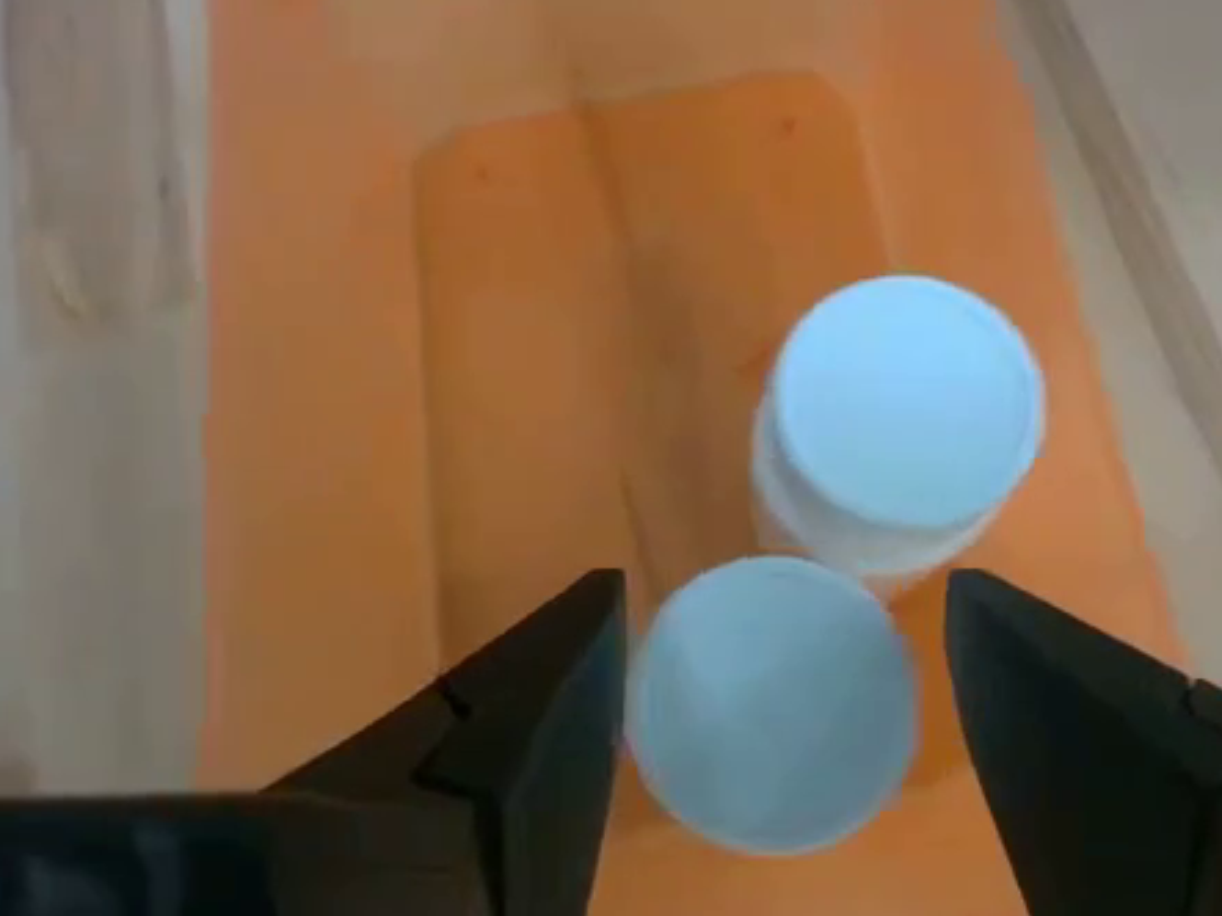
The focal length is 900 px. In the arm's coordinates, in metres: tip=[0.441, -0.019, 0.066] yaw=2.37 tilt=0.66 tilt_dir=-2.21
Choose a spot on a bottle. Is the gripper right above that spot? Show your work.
Bottle: pixel (773, 702)
Where the gripper would land: (807, 621)
Gap right in the image ≈ -0.004 m
Gap up in the image ≈ -0.010 m
Image right, in the arm's axes = (cos(yaw), sin(yaw)) = (cos(2.37), sin(2.37)) = (-0.717, 0.697)
Image up, in the arm's axes = (-sin(yaw), cos(yaw)) = (-0.697, -0.717)
Move = gap right * image right + gap up * image up = -0.004 * (-0.717, 0.697) + (-0.010) * (-0.697, -0.717) = (0.010, 0.004) m
Target = tip + move = (0.441, -0.019) + (0.010, 0.004) = (0.451, -0.015) m
Distance to move = sqrt(0.010^2 + 0.004^2) = 0.011 m
Lined up (within 0.02 m)? 0.011 < 0.02, so yes
